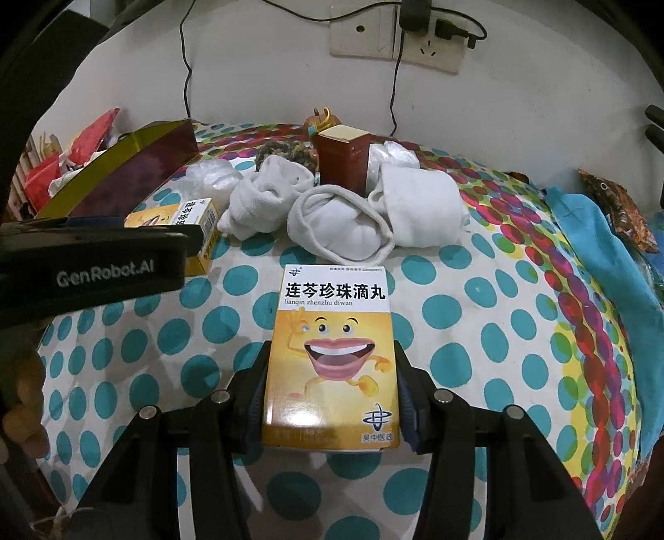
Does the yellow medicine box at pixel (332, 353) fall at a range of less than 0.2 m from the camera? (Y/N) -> Y
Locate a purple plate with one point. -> Not visible
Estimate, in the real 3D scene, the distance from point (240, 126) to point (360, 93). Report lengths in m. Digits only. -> 0.204
